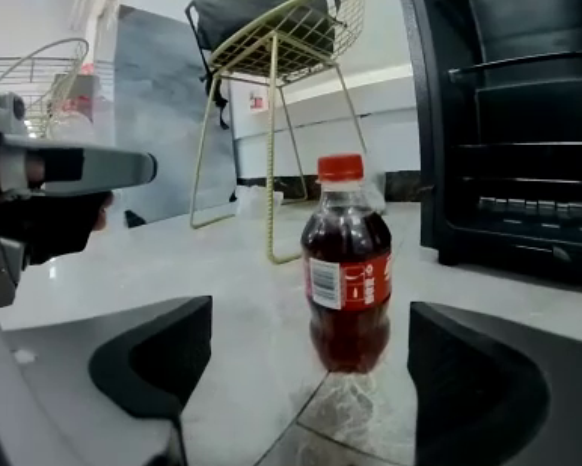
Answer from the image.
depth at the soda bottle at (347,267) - 13 cm
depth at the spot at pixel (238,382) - 17 cm
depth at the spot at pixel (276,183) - 98 cm
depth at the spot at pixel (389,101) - 60 cm
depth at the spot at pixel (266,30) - 36 cm
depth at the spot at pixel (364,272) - 13 cm
